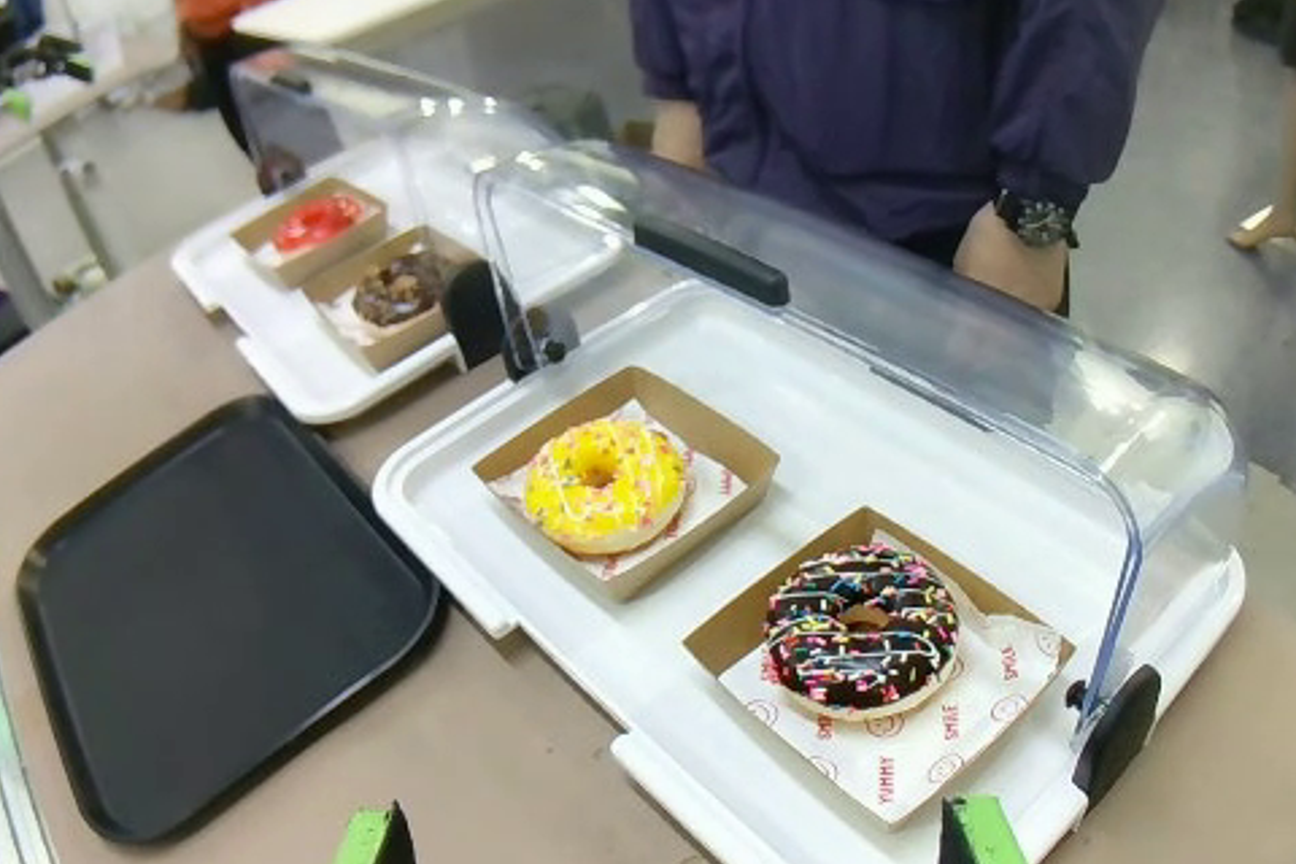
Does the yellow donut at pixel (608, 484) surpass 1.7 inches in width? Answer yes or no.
yes
